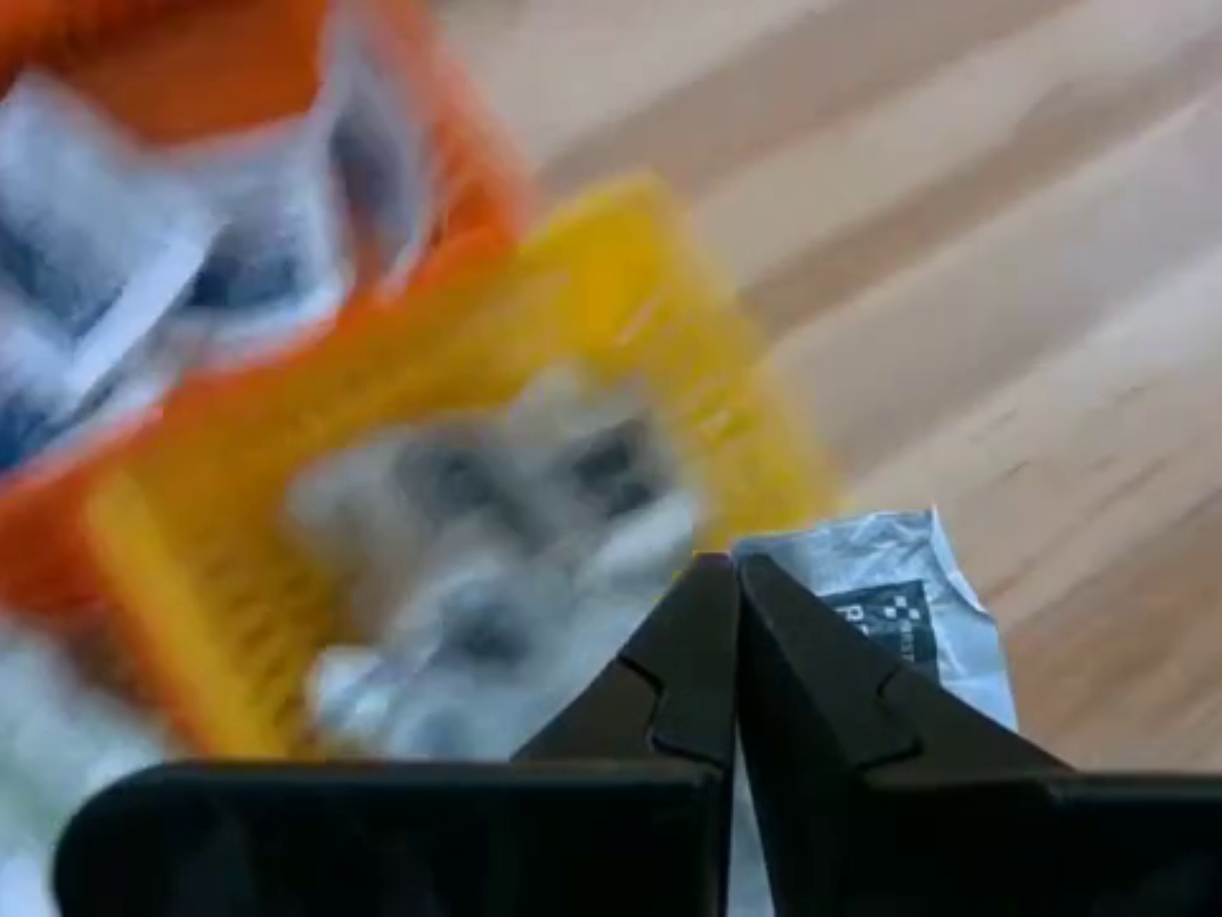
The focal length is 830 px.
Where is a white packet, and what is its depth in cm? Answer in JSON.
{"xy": [82, 230], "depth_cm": 19.1}
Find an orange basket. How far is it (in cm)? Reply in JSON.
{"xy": [197, 67], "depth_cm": 20.5}
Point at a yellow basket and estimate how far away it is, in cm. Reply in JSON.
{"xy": [609, 304], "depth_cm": 18.4}
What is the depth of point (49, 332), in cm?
19.0
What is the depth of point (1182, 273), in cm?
26.2
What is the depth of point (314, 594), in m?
0.19
